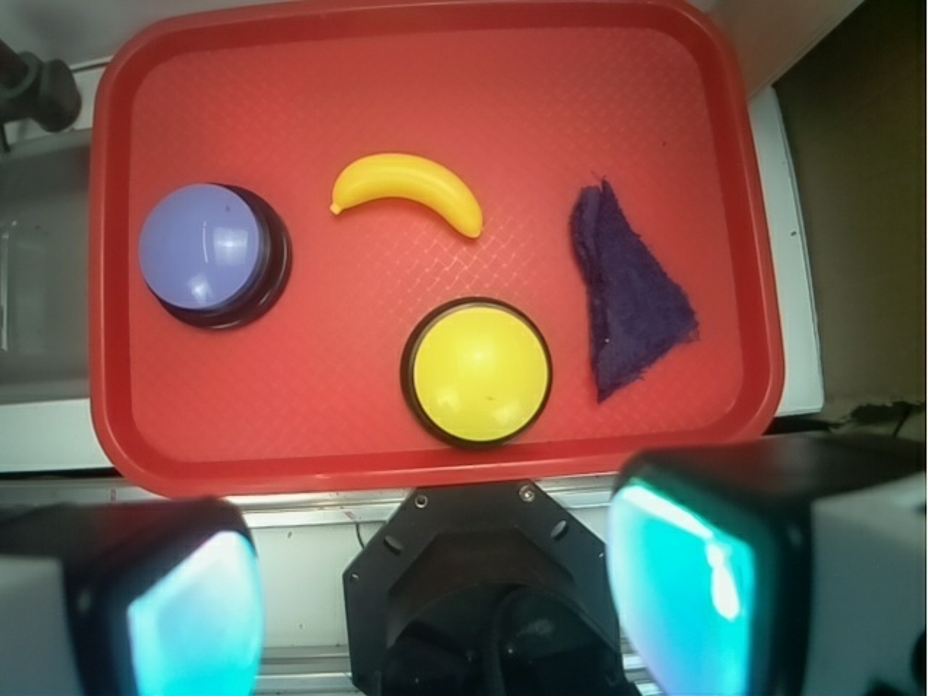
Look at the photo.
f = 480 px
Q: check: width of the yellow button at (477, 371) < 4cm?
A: No.
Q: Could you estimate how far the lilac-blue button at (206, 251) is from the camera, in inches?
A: It's about 10.0in away.
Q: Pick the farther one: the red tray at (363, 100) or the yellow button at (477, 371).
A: Probably the red tray.
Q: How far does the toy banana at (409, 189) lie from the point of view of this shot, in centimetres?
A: 27.2cm.
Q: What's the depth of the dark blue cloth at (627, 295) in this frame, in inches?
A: Maybe 10.8in.
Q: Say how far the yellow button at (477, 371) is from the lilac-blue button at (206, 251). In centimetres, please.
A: The distance is about 16.0cm.
